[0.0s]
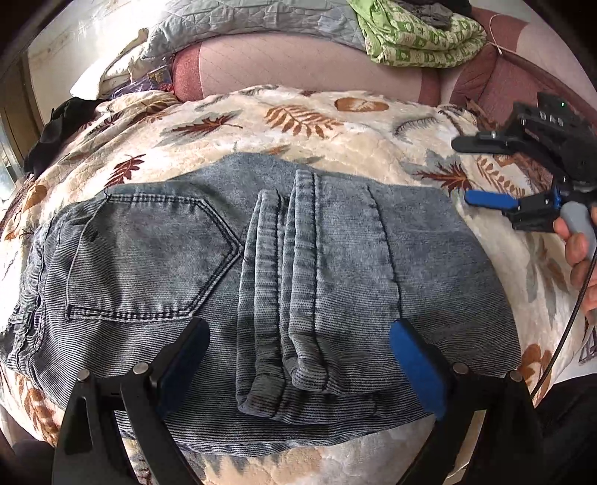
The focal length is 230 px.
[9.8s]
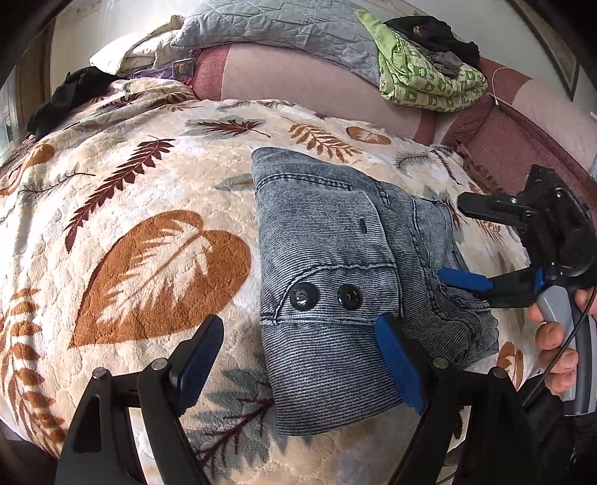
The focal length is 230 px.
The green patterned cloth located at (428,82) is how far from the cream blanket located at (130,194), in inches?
27.4 inches
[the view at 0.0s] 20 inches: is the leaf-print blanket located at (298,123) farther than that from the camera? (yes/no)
no
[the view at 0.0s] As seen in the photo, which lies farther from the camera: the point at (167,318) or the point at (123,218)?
the point at (123,218)
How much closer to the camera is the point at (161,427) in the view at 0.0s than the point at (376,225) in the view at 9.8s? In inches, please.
4.3 inches
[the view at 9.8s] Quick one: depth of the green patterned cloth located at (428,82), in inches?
15.8 inches
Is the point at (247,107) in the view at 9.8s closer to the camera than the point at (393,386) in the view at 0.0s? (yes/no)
no
